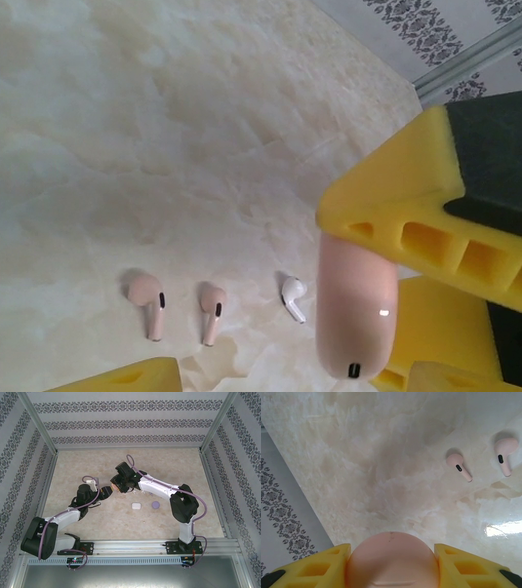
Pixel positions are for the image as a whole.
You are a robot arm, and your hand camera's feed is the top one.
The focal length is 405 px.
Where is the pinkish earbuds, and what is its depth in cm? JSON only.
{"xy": [213, 309], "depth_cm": 22.6}
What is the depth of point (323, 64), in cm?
48.9
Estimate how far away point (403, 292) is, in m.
0.145
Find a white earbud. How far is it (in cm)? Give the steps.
Position in the image: (293, 296)
Endpoints: (293, 277), (293, 318)
Size in the image = 318 − 277 = 41 px
Physical size ≈ 2.9 cm
Depth = focal length × physical size / size in the image = 405 × 2.9 / 41 = 28.6 cm
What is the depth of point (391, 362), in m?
0.126
